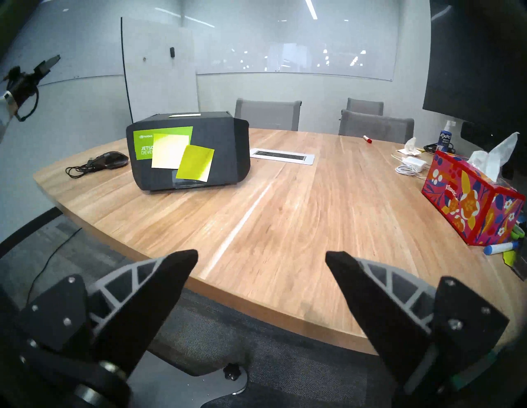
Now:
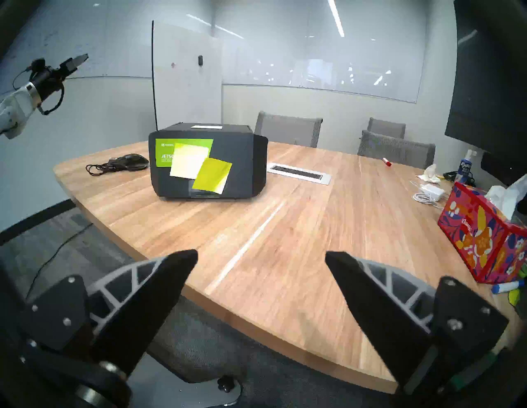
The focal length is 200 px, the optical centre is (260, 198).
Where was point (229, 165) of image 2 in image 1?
[211, 151]
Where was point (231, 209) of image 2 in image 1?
[219, 195]
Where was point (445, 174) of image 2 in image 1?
[425, 147]
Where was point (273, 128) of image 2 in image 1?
[253, 114]
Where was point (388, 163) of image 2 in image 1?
[369, 140]
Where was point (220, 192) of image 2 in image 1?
[205, 179]
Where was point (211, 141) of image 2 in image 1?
[191, 128]
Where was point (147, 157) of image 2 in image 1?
[126, 154]
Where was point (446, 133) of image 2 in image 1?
[424, 107]
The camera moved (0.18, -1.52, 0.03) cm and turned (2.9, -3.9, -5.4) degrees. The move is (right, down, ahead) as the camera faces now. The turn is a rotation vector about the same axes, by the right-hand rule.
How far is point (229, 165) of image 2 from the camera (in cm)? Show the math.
In image 1: (211, 151)
Lens distortion: small
Corrected for the turn = (211, 151) rotated by (-2.9, 3.9, 5.4) degrees = (230, 158)
Shift in y = 158 - 165 = -7 px, too small to triangulate
Depth ≈ 45.8 cm
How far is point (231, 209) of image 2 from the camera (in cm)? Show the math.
In image 1: (219, 195)
Lens distortion: small
Corrected for the turn = (219, 195) rotated by (-2.9, 3.9, 5.4) degrees = (233, 202)
Shift in y = 202 - 209 = -7 px, too small to triangulate
Depth ≈ 45.5 cm
